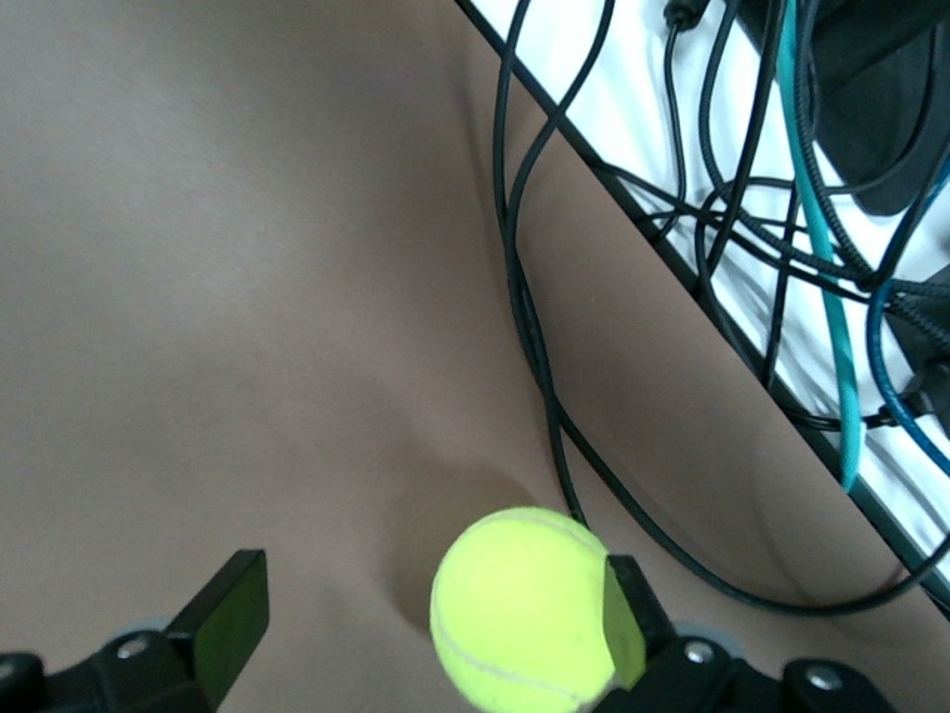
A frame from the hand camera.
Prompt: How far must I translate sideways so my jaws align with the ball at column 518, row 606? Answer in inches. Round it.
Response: Something like 1 inch right.

